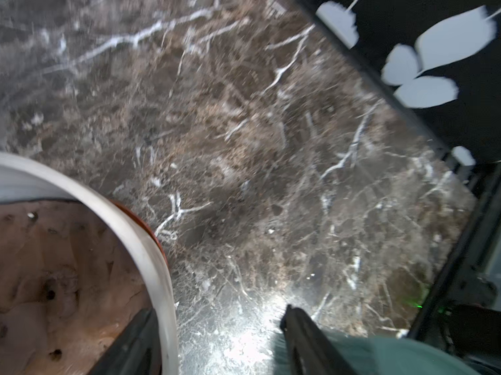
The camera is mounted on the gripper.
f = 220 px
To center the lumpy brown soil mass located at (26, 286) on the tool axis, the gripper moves 129 mm to the left and 31 mm down.
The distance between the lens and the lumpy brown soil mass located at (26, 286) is 147 mm.
